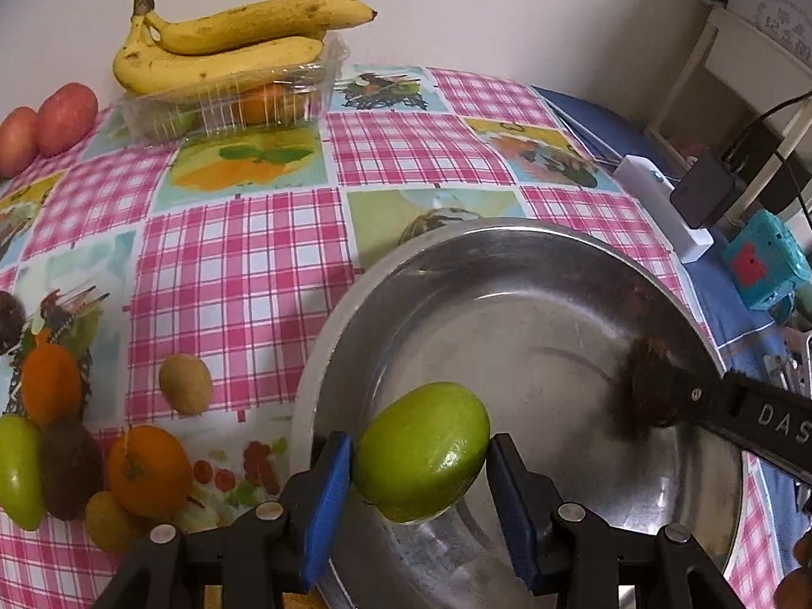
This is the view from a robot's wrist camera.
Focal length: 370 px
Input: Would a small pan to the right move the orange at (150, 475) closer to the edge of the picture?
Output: Yes.
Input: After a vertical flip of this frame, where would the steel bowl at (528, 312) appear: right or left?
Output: Right.
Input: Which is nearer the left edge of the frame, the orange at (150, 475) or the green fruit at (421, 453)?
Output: The orange.
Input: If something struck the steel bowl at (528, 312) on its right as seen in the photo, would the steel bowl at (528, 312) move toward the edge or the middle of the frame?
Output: The middle.
